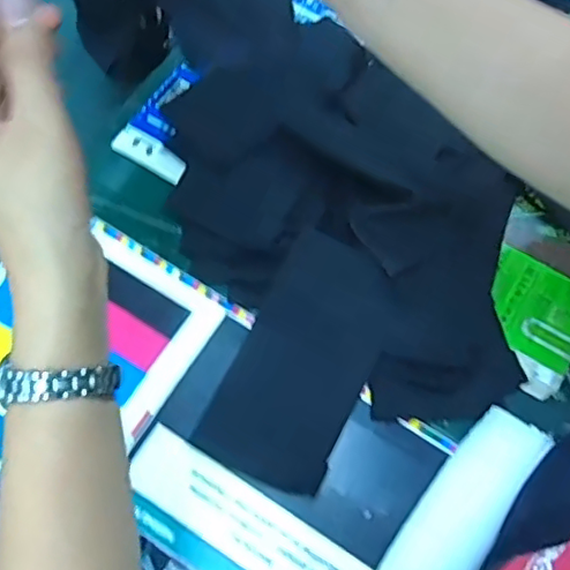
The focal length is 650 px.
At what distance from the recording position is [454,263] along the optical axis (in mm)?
444

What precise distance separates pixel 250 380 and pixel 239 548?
0.349ft

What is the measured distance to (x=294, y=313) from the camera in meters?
0.448

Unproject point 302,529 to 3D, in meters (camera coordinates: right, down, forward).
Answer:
(0.010, 0.151, 0.396)

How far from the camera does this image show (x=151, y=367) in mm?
434

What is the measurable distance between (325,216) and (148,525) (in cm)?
23.5

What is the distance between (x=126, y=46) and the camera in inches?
18.53

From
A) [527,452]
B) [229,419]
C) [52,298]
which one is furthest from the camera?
[229,419]

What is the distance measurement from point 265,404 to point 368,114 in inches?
8.78

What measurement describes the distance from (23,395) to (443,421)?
0.878ft

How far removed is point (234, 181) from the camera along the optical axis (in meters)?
0.465

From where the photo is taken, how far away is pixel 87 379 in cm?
28.3

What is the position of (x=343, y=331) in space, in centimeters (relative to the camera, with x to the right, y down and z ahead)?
(3.9, 3.3, 44.4)

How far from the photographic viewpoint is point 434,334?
44.1cm

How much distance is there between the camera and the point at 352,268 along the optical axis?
450 mm

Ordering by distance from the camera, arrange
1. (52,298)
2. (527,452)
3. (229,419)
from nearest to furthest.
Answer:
(52,298), (527,452), (229,419)

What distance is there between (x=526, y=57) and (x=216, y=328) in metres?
0.250

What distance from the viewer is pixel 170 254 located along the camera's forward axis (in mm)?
464

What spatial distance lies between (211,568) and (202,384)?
115 mm

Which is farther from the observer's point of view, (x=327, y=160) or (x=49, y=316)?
(x=327, y=160)

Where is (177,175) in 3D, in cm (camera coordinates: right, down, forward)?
(-8.2, -8.1, 48.8)

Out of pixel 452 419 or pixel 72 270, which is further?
pixel 452 419

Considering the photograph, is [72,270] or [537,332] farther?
[537,332]
